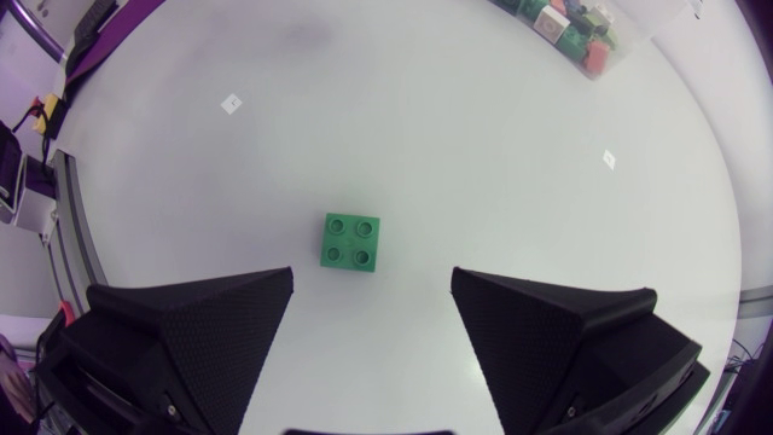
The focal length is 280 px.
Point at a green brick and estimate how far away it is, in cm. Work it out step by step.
Position in the image: (350, 239)
Endpoints: (322, 239), (377, 245)
Apparent size = √((377 - 322)² + (245 - 239)²) = 55 px
True size ≈ 3.2 cm
Depth = focal length · true size / apparent size = 280 · 3.2 / 55 = 16.3 cm
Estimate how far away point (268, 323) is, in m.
0.090
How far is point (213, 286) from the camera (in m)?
0.065
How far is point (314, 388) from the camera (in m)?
0.150
